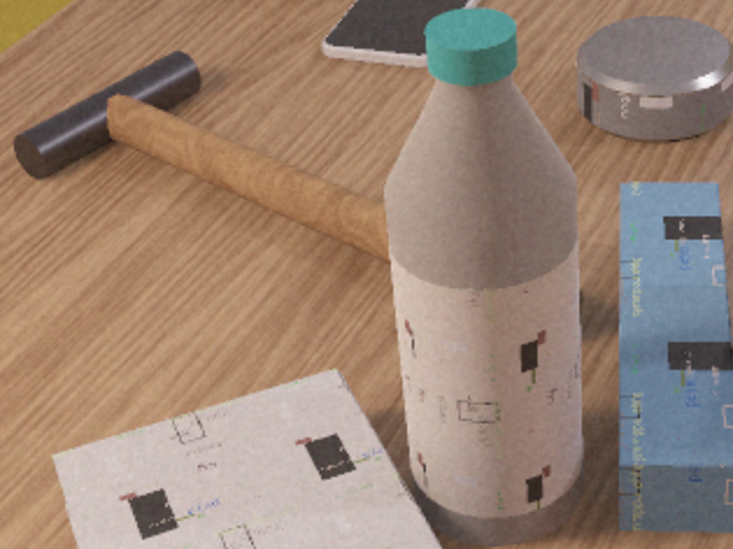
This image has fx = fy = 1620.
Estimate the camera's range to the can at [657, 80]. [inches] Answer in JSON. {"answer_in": 32.4}
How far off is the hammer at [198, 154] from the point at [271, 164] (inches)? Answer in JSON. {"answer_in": 1.8}
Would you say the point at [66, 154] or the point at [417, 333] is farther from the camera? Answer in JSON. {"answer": "point at [66, 154]"}
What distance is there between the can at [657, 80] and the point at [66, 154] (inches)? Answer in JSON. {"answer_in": 12.2}
